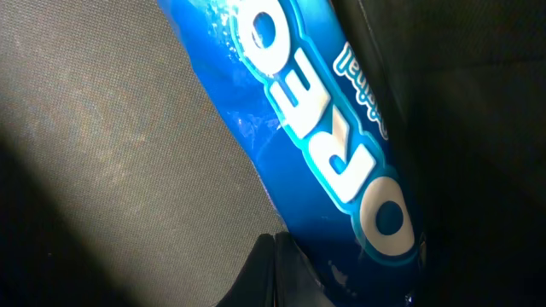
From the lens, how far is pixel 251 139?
0.08m

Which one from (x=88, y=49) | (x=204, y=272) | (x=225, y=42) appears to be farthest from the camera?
(x=204, y=272)

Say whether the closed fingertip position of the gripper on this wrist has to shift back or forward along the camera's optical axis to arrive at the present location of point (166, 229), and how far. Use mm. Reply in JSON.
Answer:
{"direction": "forward", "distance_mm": 22}

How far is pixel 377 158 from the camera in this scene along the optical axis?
0.08 meters

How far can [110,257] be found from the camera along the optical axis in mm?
117

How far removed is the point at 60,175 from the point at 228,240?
0.07 meters

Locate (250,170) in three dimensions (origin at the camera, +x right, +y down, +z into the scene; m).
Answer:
(-0.008, 0.008, 0.115)

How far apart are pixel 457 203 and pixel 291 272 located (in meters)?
0.07

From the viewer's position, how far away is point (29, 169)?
0.10 metres

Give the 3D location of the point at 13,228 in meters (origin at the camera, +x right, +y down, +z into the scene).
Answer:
(-0.102, 0.030, 0.109)

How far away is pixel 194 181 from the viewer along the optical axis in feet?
0.37

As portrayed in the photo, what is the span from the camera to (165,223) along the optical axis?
117 millimetres

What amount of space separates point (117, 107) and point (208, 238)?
0.213ft

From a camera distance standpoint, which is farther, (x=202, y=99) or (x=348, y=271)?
(x=202, y=99)

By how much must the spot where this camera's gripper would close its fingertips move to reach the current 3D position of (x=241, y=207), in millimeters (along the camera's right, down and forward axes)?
(-12, -11, 23)

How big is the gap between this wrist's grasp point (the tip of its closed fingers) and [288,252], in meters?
0.02

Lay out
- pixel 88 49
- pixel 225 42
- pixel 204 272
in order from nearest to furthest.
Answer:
pixel 225 42 < pixel 88 49 < pixel 204 272

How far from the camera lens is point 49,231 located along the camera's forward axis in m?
0.11

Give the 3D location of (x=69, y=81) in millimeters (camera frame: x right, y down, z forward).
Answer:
(-74, -26, 100)

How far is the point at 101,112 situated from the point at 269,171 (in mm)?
71

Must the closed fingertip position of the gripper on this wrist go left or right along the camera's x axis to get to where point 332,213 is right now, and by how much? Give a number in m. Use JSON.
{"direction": "right", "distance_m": 0.018}

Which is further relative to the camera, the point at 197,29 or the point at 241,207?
the point at 241,207

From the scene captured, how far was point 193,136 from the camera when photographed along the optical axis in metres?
0.11

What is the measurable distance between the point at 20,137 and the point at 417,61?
14.4 cm

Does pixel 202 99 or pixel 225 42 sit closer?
pixel 225 42

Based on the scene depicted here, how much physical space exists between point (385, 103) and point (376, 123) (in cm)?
2.3

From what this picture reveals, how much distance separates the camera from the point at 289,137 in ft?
0.25
